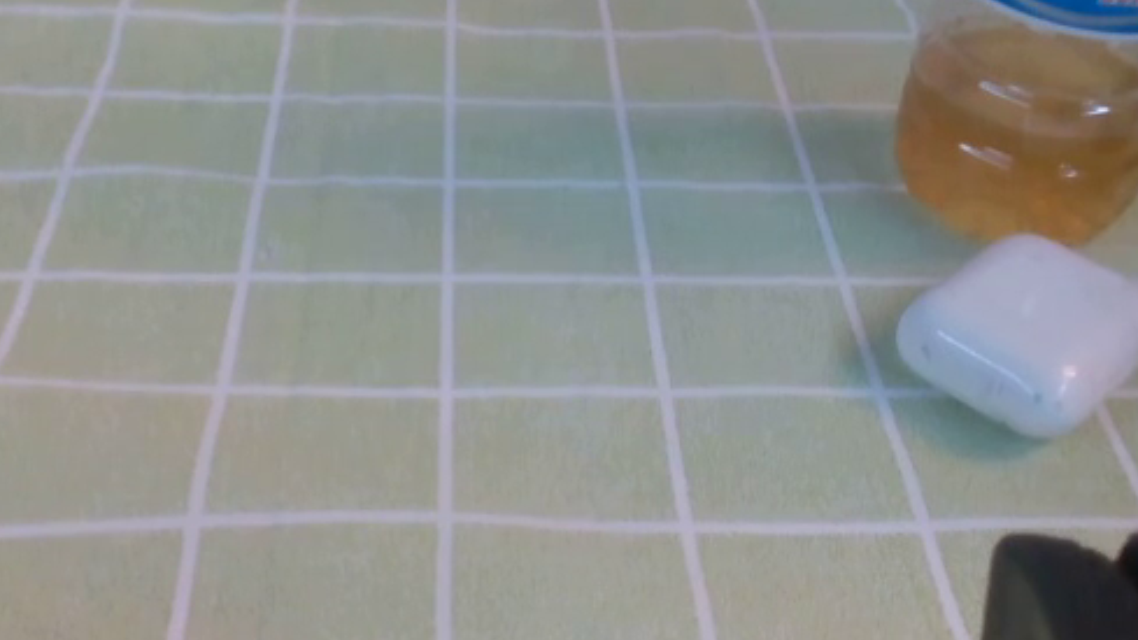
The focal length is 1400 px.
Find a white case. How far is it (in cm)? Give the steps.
Position in the image: (1032, 331)
Endpoints: (942, 284), (1122, 382)
Size in the image = √((1122 − 942)² + (382 − 284)²) = 205 px
Actual size ≈ 4.1 cm
Depth = focal length × actual size / size in the image = 1400 × 4.1 / 205 = 28.0 cm
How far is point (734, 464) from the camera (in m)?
0.287
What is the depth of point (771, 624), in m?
0.257
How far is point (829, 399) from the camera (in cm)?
30.3
